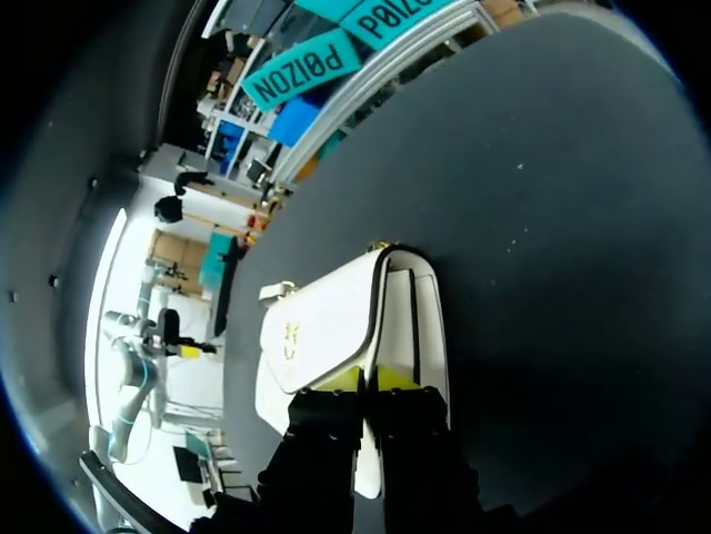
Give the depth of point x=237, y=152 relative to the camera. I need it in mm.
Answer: Close to 2575 mm.
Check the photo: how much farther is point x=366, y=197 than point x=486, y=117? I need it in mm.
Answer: Point x=366, y=197 is 102 mm farther back.
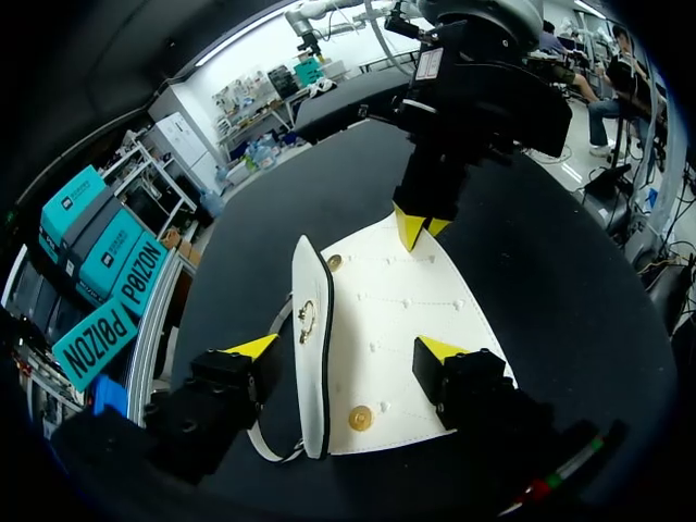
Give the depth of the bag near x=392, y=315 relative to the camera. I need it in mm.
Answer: Close to 172 mm.
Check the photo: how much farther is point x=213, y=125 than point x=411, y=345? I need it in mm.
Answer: Point x=213, y=125 is 3899 mm farther back.
